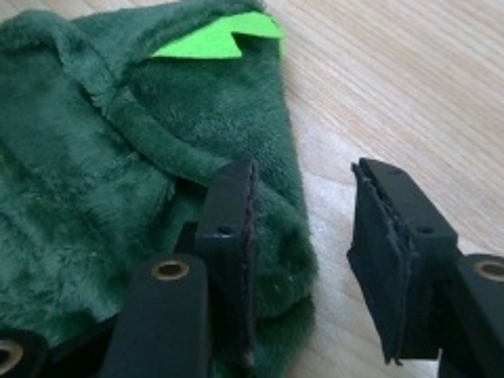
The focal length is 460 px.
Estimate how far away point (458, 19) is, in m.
0.153
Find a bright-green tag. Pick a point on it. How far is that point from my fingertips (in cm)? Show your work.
Where the fingertips would meet: pixel (304, 194), depth ≈ 11.2 cm
Bright-green tag: pixel (208, 45), depth ≈ 13.1 cm
Forward = object depth − fingertip depth = 13.1 − 11.2 = 1.9 cm
Right of the fingertips ≈ -2.6 cm
Down from the fingertips ≈ -4.2 cm
Straight-line distance = √(forward² + right² + down²) = √(1.9² + (-2.6)² + (-4.2)²) = 5.3 cm
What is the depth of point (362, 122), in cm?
14.3
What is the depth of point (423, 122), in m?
0.141
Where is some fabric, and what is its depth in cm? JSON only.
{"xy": [51, 139], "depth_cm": 14.2}
